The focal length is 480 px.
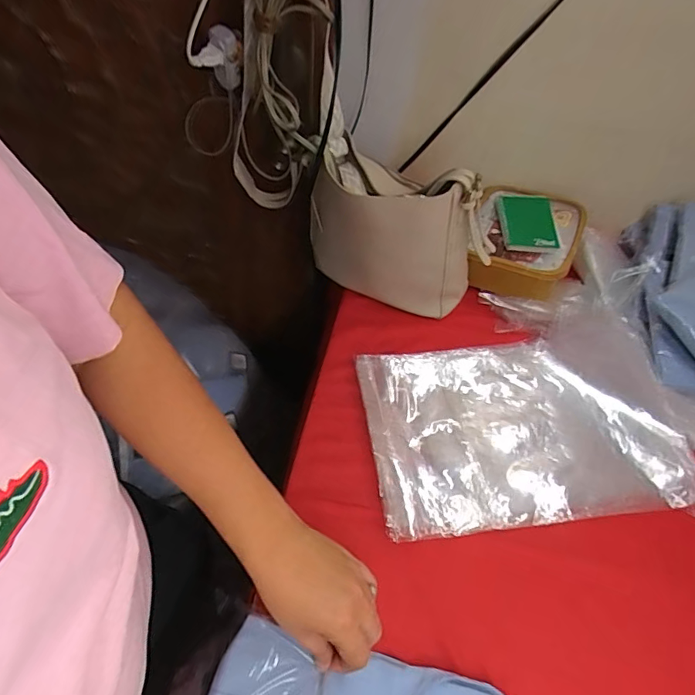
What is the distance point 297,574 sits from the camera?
0.39 meters

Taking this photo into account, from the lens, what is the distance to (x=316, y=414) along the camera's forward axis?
61.3 centimetres

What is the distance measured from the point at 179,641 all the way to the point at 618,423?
631mm

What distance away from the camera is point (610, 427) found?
630 millimetres

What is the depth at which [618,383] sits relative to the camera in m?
0.65

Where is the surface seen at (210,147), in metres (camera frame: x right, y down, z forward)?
(-0.207, -0.302, 0.719)

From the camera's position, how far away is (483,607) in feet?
1.63

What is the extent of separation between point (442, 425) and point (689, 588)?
313 millimetres

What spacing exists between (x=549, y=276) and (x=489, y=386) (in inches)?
7.41

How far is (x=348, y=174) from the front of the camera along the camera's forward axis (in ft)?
2.21

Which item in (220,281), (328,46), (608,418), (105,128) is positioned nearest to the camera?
(328,46)

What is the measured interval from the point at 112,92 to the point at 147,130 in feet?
0.21

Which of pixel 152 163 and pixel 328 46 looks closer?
pixel 328 46

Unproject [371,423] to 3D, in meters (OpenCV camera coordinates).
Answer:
(0.030, 0.095, 0.591)

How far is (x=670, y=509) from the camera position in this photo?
564 millimetres

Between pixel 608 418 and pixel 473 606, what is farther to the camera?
pixel 608 418

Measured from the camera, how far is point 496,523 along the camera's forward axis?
537 mm

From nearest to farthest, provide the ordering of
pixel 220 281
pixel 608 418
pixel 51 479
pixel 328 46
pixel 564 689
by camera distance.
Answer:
pixel 51 479 < pixel 564 689 < pixel 328 46 < pixel 608 418 < pixel 220 281

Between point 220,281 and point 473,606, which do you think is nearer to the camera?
point 473,606

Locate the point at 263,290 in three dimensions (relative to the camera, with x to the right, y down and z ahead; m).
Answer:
(-0.175, -0.119, 0.993)

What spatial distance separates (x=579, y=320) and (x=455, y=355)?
7.26 inches

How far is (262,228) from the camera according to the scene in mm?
858

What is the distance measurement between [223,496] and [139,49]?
62.3cm
